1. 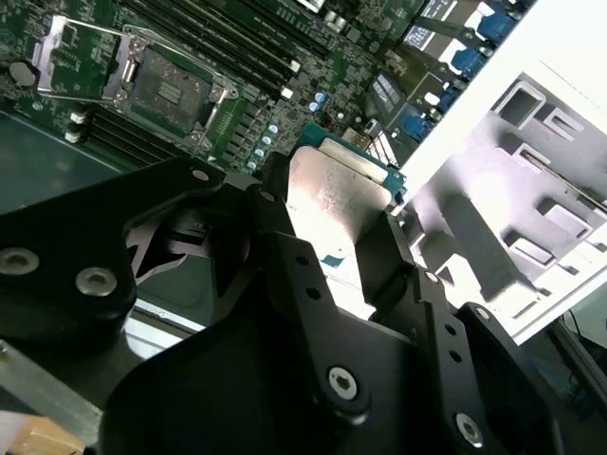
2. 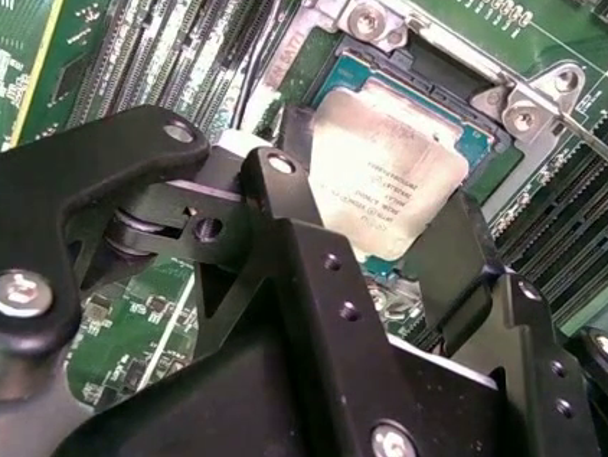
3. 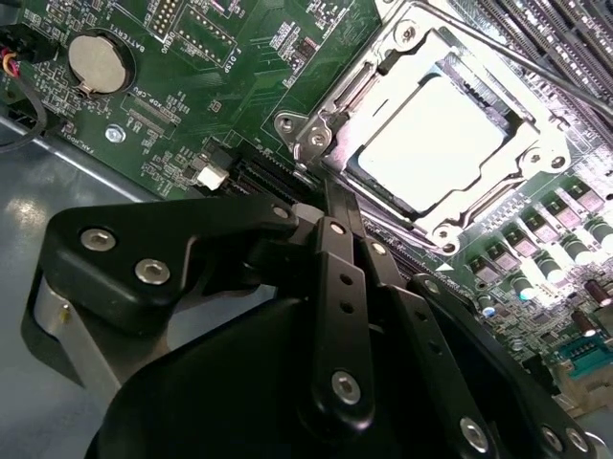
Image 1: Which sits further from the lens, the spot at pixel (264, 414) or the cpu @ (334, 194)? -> cpu @ (334, 194)
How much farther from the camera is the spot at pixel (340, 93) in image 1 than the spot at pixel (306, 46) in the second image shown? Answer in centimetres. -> 18.1
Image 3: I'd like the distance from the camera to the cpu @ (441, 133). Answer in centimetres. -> 14.0
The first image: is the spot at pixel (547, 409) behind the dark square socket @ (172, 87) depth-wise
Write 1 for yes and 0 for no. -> 0
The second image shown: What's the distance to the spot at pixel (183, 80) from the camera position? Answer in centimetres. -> 14.6
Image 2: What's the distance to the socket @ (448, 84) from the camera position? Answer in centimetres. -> 14.2
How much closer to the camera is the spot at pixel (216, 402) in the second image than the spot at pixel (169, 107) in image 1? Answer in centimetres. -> 26.2
